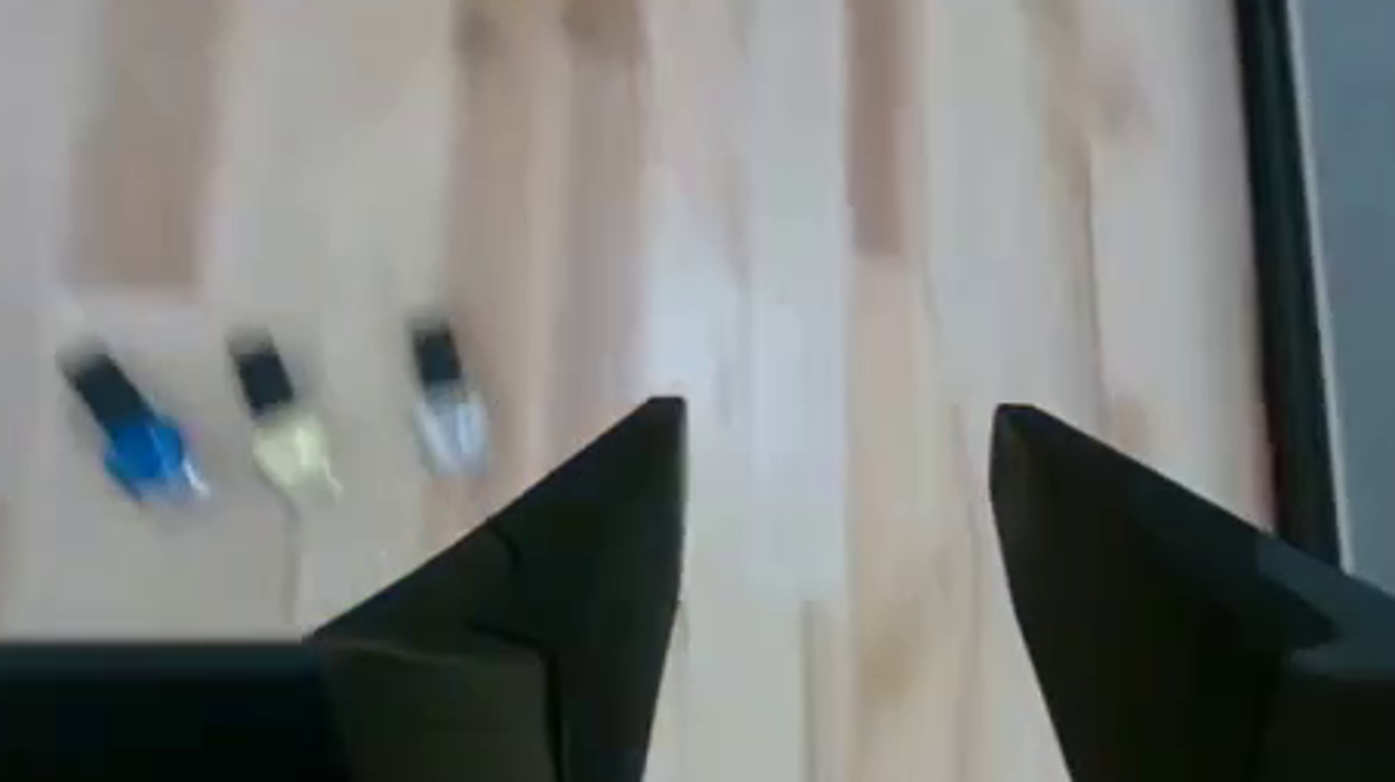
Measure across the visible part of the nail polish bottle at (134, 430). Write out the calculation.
True span ≈ 6.2 cm
Endpoints: (98, 348), (166, 503)
Span in pixels = √((166 − 98)² + (503 − 348)²) = 169 px
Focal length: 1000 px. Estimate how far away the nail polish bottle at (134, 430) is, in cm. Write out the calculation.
Distance = focal length × true span / span in pixels = 1000 × 6.2 / 169 = 36.7 cm
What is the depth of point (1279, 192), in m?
0.52
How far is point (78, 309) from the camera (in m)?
0.37
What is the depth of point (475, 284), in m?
0.41
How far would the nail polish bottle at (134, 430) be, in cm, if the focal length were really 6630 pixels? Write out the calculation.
Distance = focal length × true span / span in pixels = 6630 × 6.2 / 169 = 243.2 cm
